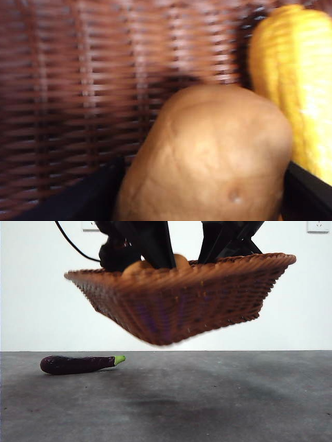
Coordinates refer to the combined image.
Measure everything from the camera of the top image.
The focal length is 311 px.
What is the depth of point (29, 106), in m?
0.147
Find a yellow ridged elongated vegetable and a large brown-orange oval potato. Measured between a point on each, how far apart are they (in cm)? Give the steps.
Yellow ridged elongated vegetable: pixel (307, 95), depth ≈ 15.4 cm
Large brown-orange oval potato: pixel (203, 178), depth ≈ 8.9 cm
Offset in the image plane ≈ 5.8 cm
Depth offset = 15.4 − 8.9 = 6.5 cm
Total distance = √(offset in the image plane² + depth offset²) = √(5.8² + 6.5²) = 8.7 cm
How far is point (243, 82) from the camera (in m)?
0.178
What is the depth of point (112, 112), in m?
0.157
